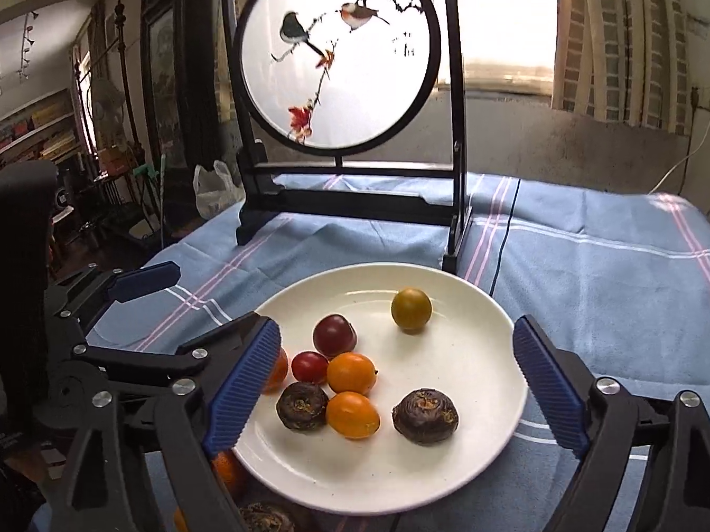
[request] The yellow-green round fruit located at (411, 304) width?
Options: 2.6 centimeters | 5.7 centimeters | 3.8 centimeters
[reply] 3.8 centimeters
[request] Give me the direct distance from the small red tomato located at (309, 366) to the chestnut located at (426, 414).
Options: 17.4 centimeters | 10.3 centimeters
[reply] 10.3 centimeters
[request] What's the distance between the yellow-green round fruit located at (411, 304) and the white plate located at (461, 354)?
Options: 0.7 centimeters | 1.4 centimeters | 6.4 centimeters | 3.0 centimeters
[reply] 6.4 centimeters
